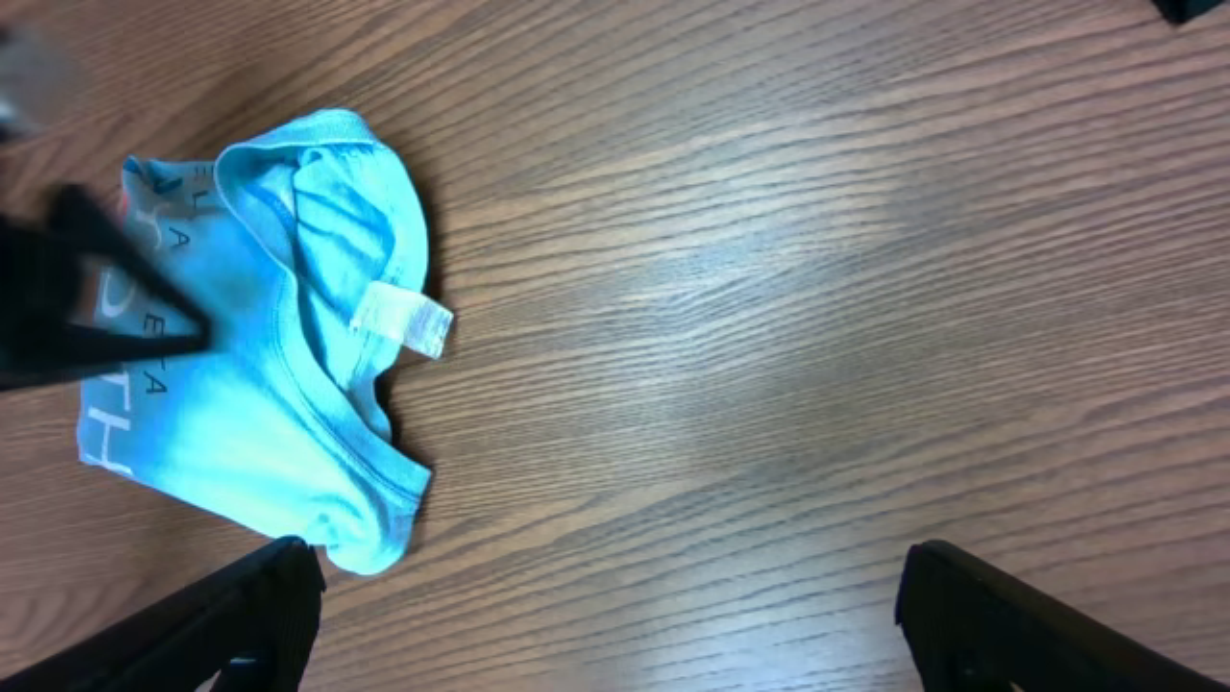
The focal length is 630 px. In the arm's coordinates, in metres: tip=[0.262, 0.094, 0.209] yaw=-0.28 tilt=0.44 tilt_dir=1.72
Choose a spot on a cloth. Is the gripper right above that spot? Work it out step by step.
Cloth: at (245, 425)
Going straight down, the gripper lands at: (697, 400)
Gap right in the picture: about -0.219 m
Gap up in the picture: about -0.013 m
Picture right, in the arm's axes = (cos(yaw), sin(yaw)) = (cos(-0.28), sin(-0.28)) = (0.961, -0.276)
Picture up, in the arm's axes = (-sin(yaw), cos(yaw)) = (0.276, 0.961)
Move = gap right * picture right + gap up * picture up = -0.219 * (0.961, -0.276) + (-0.013) * (0.276, 0.961) = (-0.214, 0.048) m
New position = tip + move = (0.262, 0.094) + (-0.214, 0.048) = (0.048, 0.142) m
Length of the move = sqrt((-0.214)^2 + 0.048^2) = 0.219 m
Lined up (within 0.02 m)? 0.219 >= 0.02, so no
